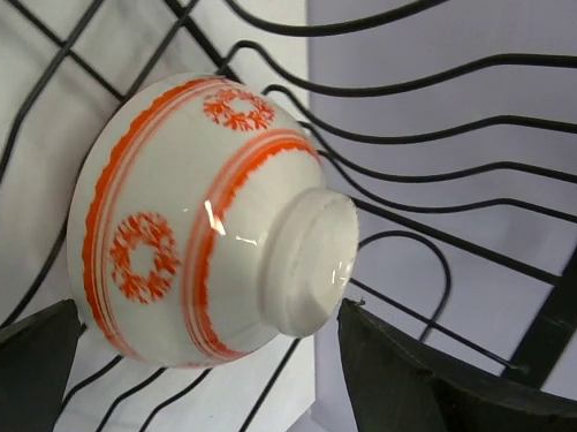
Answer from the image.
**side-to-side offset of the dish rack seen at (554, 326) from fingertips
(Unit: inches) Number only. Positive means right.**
5.6

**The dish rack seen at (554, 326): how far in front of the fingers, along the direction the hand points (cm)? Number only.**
1.5

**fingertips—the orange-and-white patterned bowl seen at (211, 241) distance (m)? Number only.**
0.037

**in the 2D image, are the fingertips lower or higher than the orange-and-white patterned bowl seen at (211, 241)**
lower

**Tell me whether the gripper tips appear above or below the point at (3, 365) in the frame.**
above

